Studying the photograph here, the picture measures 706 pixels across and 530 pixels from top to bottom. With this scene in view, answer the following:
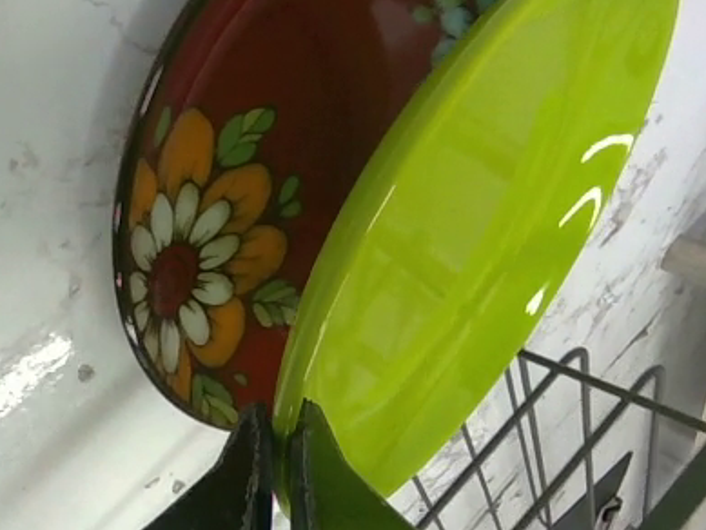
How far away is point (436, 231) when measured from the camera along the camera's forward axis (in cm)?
18.4

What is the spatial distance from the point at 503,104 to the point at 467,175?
0.018 metres

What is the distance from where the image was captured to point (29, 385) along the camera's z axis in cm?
17.0

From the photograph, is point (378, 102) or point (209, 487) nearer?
point (209, 487)

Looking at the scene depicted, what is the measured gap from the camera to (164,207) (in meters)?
0.166

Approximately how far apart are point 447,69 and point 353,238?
3.0cm

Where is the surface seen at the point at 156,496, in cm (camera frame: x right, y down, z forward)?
(-6.3, 7.4, 21.9)

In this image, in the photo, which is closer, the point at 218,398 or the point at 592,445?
the point at 218,398

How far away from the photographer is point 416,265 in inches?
7.27

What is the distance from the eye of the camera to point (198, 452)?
22.6 centimetres

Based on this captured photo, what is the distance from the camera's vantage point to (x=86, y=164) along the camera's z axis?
0.521ft

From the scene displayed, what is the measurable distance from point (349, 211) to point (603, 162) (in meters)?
0.124

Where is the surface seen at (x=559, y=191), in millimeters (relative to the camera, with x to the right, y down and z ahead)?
(59, -21, 211)

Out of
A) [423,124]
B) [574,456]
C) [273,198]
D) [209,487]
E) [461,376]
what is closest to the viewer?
[209,487]

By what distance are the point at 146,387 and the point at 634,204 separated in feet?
0.977

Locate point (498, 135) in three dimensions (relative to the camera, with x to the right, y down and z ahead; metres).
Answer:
(0.035, -0.031, 0.180)

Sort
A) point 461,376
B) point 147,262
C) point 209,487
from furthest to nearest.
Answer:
point 461,376, point 147,262, point 209,487

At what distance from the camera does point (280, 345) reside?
0.715 feet

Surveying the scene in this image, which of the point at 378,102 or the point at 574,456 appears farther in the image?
the point at 574,456

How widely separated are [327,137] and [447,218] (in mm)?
42

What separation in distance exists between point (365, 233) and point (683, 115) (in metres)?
0.336

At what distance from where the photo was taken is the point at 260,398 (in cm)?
21.5

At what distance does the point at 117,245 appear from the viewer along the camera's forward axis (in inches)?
5.92
